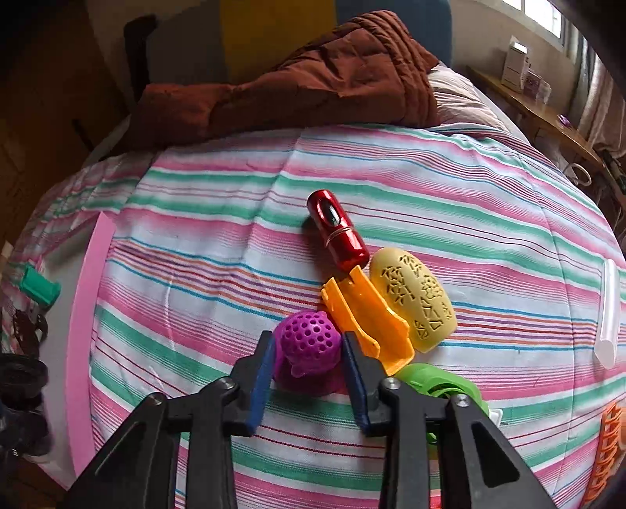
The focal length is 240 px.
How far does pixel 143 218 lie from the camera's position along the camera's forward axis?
0.695 ft

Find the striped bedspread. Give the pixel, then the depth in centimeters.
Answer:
(391, 188), 20.8 centimeters

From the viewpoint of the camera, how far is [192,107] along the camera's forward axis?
246 millimetres

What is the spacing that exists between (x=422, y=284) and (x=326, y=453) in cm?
11.9

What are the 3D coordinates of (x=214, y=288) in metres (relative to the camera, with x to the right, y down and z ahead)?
(-0.071, 0.011, 0.173)

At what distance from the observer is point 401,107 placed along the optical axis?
0.816ft

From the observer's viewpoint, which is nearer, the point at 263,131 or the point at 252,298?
the point at 252,298

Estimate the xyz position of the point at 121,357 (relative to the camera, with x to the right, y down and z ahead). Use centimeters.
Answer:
(-15.2, 6.8, 14.3)

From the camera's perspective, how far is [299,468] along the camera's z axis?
0.361ft

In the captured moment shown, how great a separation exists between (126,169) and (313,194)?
0.35m

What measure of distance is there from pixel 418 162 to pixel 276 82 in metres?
0.20

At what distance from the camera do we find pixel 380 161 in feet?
0.74

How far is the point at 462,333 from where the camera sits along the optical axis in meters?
0.14

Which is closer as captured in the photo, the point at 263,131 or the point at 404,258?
the point at 404,258

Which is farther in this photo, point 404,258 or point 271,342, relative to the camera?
point 404,258

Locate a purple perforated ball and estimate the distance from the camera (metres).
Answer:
[307, 348], 0.110 metres

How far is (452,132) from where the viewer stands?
10.57 inches

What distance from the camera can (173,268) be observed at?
18.6cm

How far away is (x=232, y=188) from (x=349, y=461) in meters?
0.25
